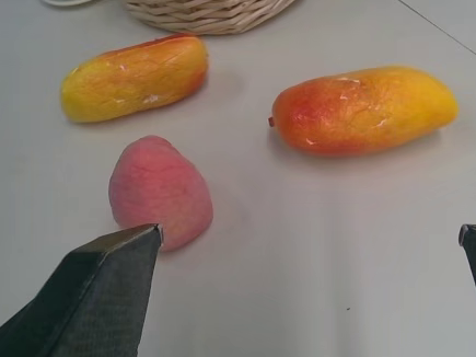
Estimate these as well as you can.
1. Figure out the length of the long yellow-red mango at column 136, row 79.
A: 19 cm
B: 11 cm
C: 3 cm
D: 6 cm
B
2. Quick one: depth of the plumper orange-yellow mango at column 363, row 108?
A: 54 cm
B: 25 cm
B
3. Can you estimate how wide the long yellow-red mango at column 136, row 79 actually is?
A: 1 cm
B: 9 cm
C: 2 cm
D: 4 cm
D
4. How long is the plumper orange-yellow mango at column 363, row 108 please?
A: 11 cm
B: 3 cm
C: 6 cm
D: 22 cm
A
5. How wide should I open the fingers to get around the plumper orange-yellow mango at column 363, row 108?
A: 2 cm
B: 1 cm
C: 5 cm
C
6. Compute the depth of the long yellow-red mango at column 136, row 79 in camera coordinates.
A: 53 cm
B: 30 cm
B
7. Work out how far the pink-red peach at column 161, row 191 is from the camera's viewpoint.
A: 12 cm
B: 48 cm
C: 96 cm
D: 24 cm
D
